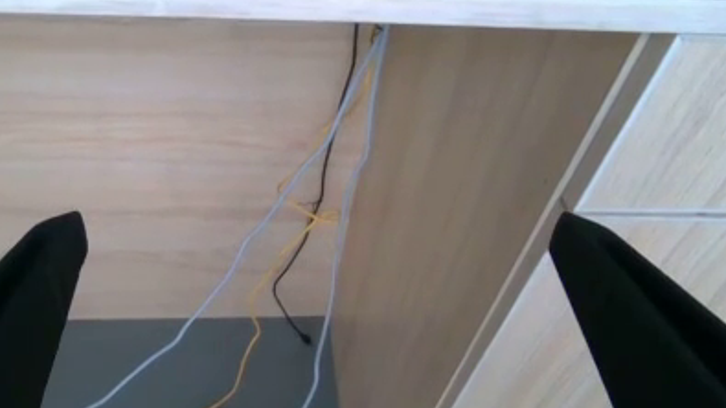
**Question:** Distance from camera to the point at [333, 74]: does it exceed 220 centimetres? Yes or no?
**Answer:** no

**Question:** Checking: how far is the point at [480, 92] from my camera right now? (in cm) Write numbers in words.
**Answer:** fifty-eight centimetres

**Question:** Please give distance of the point at [668, 96] from the point at [102, 135]. (in cm) Write numbers in words.
**Answer:** eighty-one centimetres

**Question:** Can you estimate how far the point at [333, 74] is from the point at [228, 399]? (in cm) Write numbers in words.
**Answer:** sixty-five centimetres

**Question:** How much farther than the point at [438, 105] is the point at [247, 311] from the camera? (in cm) Write numbers in words.
**Answer:** fifty-eight centimetres

